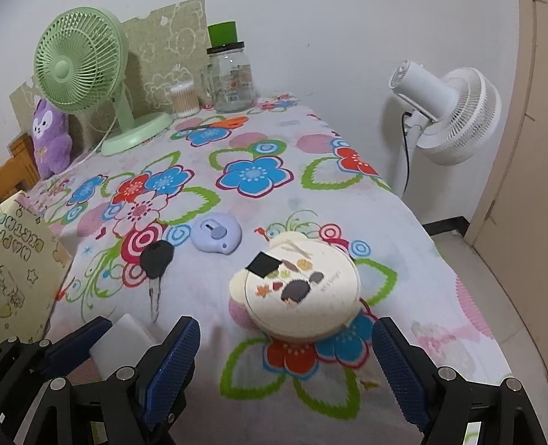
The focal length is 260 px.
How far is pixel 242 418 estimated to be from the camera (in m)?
0.10

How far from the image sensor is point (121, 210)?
264mm

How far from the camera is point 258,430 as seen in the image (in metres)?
0.10

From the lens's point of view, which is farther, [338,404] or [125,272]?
[125,272]

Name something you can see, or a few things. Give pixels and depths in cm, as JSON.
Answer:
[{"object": "white floor fan", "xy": [447, 111], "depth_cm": 46.5}, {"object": "cream bear-shaped round box", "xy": [299, 289], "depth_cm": 15.0}]

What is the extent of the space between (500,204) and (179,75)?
1247 millimetres

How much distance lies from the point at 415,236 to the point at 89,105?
0.53 m

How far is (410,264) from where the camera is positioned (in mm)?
163

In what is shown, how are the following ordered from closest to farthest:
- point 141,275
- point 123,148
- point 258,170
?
1. point 141,275
2. point 258,170
3. point 123,148

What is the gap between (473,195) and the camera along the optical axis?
927 mm

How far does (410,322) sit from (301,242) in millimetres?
91

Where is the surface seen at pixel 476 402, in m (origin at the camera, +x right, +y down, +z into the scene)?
(0.064, 0.054, 0.047)

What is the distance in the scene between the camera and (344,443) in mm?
87

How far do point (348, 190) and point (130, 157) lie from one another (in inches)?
14.43

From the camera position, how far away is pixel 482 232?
3.048 feet

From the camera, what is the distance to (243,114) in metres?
0.45

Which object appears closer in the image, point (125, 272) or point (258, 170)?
point (125, 272)

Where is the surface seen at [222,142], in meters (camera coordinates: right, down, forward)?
(-0.074, -0.116, 0.355)
